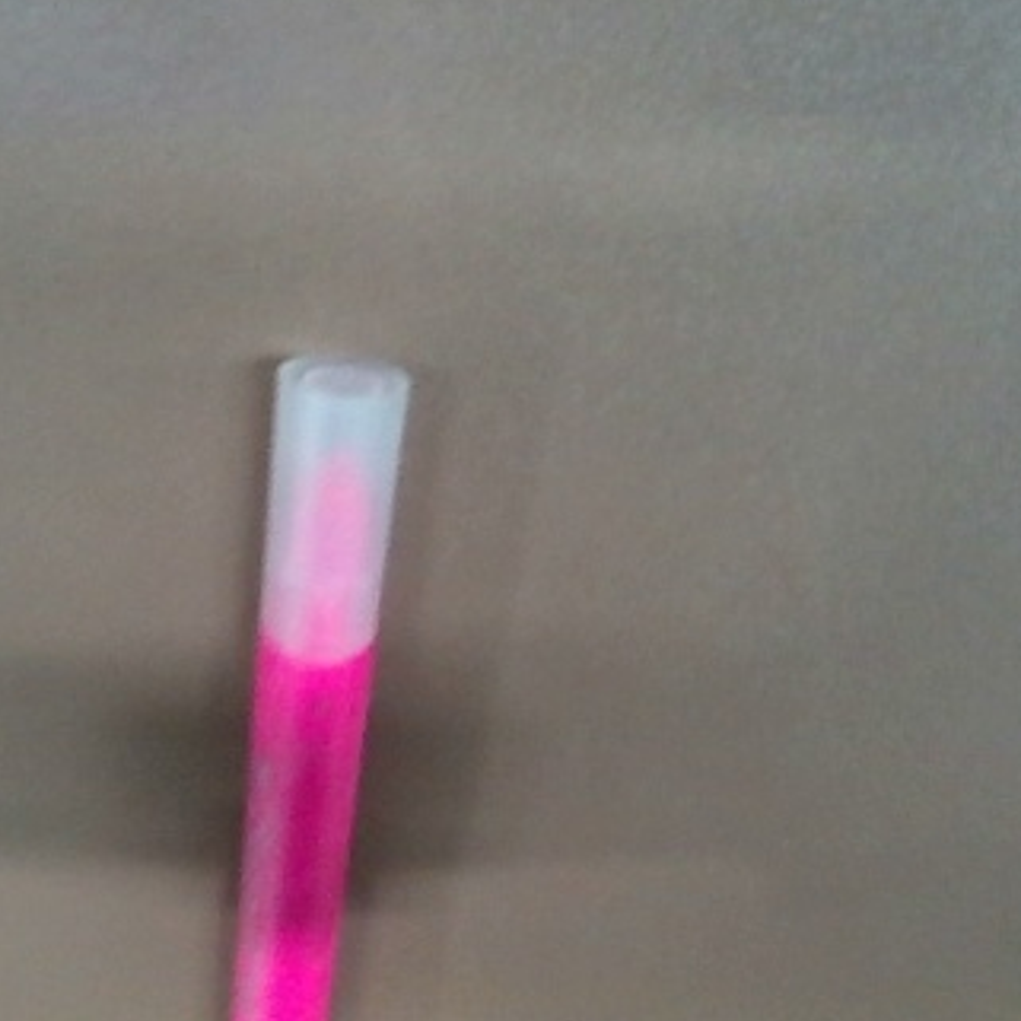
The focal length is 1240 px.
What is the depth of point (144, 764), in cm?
18.4
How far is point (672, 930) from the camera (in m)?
0.202
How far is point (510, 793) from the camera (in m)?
0.187
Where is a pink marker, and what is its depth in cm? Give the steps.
Pixel: (306, 799)
Edges: (248, 737), (365, 751)
Apparent span = √((365 − 248)² + (751 − 737)²) = 118 px
Real span ≈ 1.7 cm
Distance from the camera = focal length × real span ÷ apparent span = 1240 × 1.7 ÷ 118 = 17.9 cm
